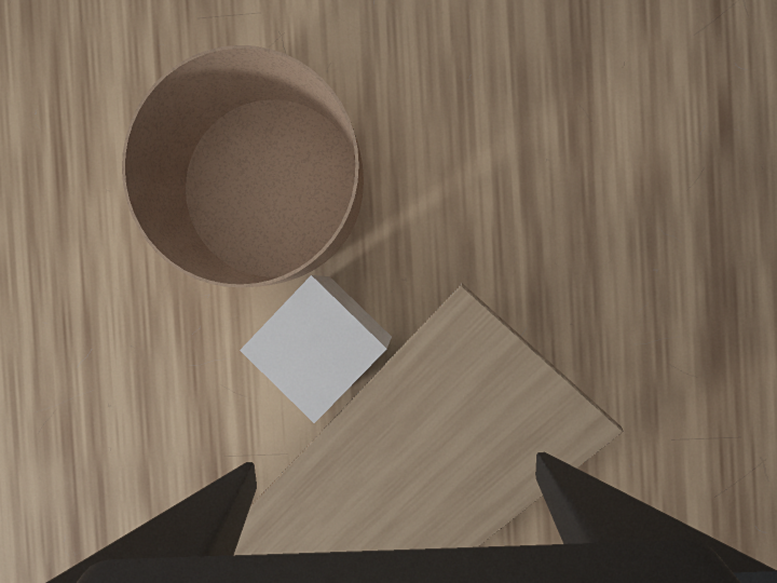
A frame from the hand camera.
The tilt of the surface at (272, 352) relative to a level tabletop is 0°.
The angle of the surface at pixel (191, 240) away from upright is 8°.
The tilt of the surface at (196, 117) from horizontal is 83°.
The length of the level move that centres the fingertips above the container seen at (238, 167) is 5 inches.
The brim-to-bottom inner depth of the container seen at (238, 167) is 2 inches.
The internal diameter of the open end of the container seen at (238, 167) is 4 inches.
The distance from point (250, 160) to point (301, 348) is 5 inches.
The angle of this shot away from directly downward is 3°.
